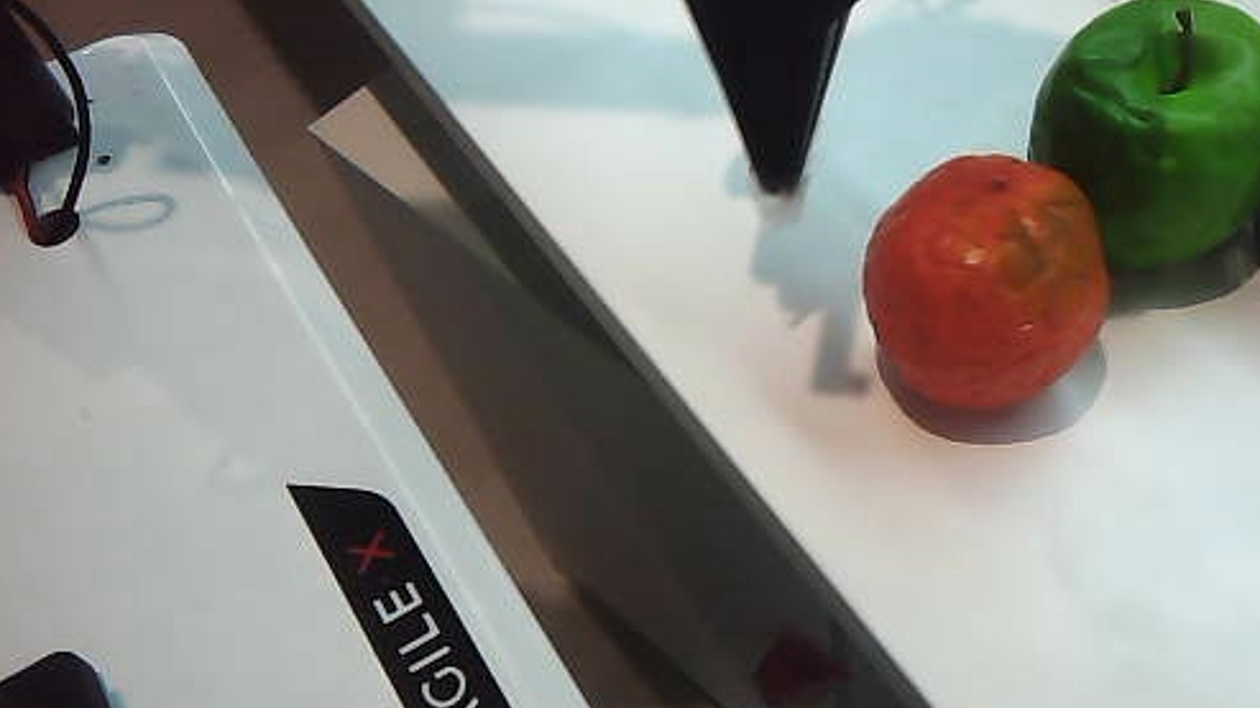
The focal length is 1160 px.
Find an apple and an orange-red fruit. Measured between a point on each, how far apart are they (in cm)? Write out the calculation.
Apple: pixel (1164, 108), depth ≈ 34.6 cm
Orange-red fruit: pixel (987, 279), depth ≈ 32.7 cm
Offset in the image plane ≈ 7.8 cm
Depth offset = 34.6 - 32.7 = 1.9 cm
Total distance = √(offset in the image plane² + depth offset²) = √(7.8² + 1.9²) = 8.0 cm
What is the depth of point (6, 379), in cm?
42.4
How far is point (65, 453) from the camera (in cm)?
40.6
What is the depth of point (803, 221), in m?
0.425
